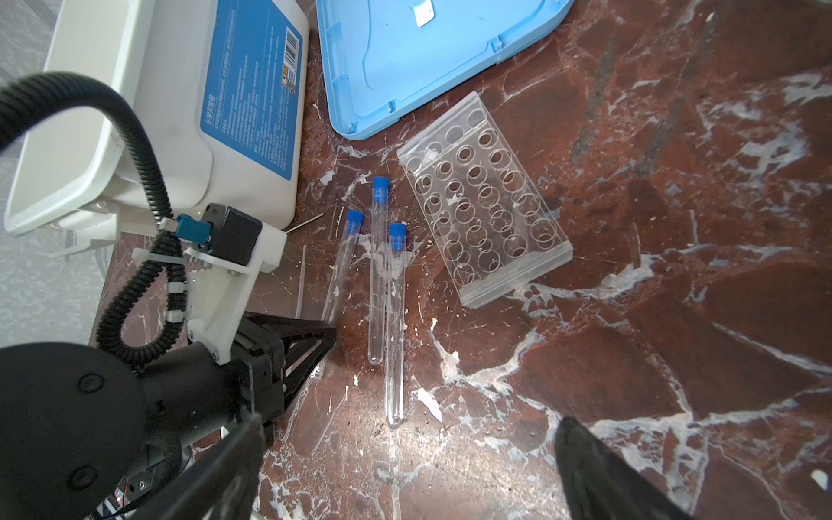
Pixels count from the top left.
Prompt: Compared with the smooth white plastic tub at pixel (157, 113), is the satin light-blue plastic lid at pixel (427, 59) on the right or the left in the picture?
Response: right

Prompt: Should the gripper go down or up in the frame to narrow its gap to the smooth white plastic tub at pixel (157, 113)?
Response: up

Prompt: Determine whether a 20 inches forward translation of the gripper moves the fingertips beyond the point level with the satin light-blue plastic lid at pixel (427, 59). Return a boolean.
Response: true

